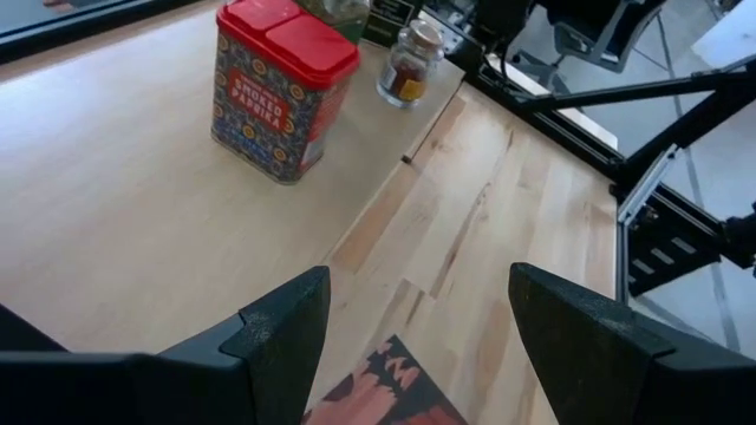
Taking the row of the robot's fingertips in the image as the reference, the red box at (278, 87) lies above it.
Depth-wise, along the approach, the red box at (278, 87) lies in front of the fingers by 0.101 m.
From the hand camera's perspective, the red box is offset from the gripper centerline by 0.051 m up.
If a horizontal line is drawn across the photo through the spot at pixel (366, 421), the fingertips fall above it.
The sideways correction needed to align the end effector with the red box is 0.061 m to the left.
